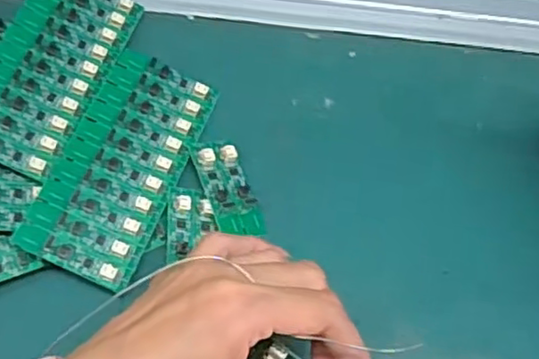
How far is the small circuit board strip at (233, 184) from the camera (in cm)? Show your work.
Opposite edges: (210, 145), (245, 235)
Actual size ~ 5.4 cm
Apparent size = sqrt((245 - 210)**2 + (235 - 145)**2) = 97 px
Focal length ~ 650 px
Depth = focal length * actual size / apparent size = 650 * 5.4 / 97 = 36.2 cm
